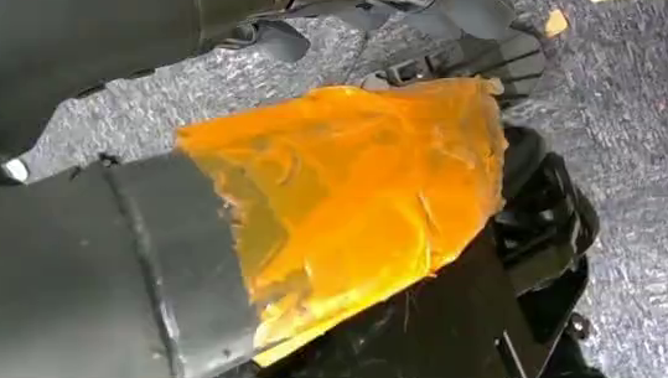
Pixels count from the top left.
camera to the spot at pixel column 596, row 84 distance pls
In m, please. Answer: 0.629
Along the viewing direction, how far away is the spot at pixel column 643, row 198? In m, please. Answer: 0.676
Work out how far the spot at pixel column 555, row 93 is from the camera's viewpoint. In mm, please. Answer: 650
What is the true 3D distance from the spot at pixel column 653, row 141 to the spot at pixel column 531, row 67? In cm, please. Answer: 17.9
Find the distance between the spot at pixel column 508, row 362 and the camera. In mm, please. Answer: 234
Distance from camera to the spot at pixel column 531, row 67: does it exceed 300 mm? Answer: Yes
